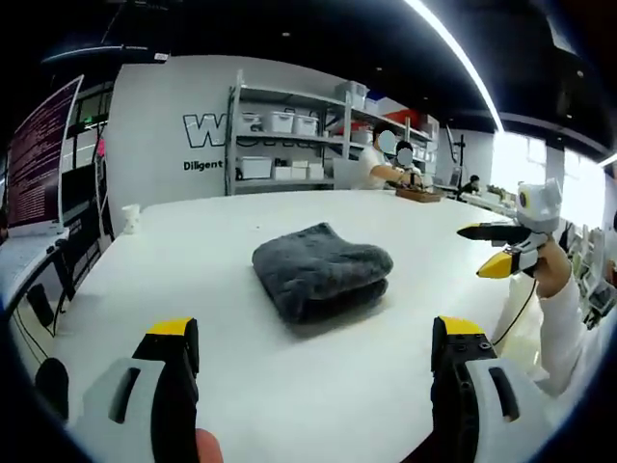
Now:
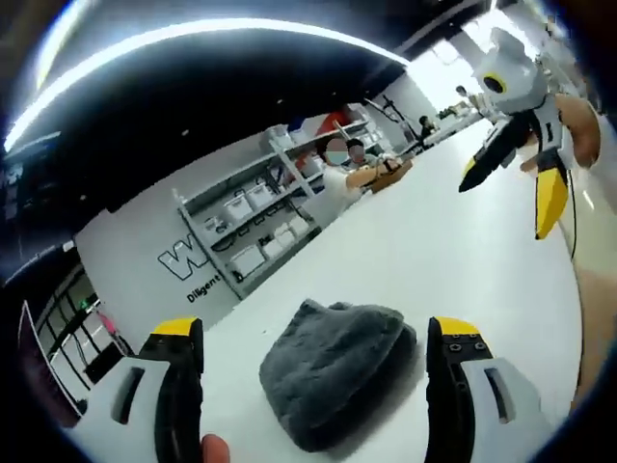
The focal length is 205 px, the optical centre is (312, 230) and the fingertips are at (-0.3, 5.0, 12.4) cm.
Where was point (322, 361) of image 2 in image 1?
[335, 259]
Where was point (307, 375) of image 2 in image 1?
[322, 262]
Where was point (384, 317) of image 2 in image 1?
[386, 259]
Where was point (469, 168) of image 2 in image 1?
[471, 225]
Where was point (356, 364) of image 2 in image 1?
[359, 271]
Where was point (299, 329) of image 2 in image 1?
[311, 237]
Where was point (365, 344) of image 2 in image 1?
[369, 265]
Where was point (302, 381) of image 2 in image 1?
[317, 263]
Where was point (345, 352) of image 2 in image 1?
[354, 262]
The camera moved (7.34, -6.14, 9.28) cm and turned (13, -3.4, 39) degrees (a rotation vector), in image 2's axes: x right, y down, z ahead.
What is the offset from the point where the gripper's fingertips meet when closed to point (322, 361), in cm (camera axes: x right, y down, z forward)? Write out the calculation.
Same point in image 1: (335, 259)
Lens distortion: too large to triangulate
Estimated depth ≈ 16.2 cm
Right of the camera ≈ 0.9 cm
Down from the camera ≈ 12.1 cm
From the fingertips = (right, down, depth) − fingertips = (0.9, 12.1, 16.2) − (-0.3, 5.0, 12.4) = (1.2, 7.1, 3.8) cm
Is that point where the fingertips would close? no
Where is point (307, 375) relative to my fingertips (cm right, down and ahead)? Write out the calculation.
Same point in image 1: (322, 262)
Lens distortion: too large to triangulate
Estimated depth ≈ 15.4 cm
Right of the camera ≈ -0.5 cm
Down from the camera ≈ 13.3 cm
From the fingertips = (right, down, depth) − fingertips = (-0.5, 13.3, 15.4) − (-0.3, 5.0, 12.4) = (-0.2, 8.3, 3.0) cm
Is that point where the fingertips would close? no
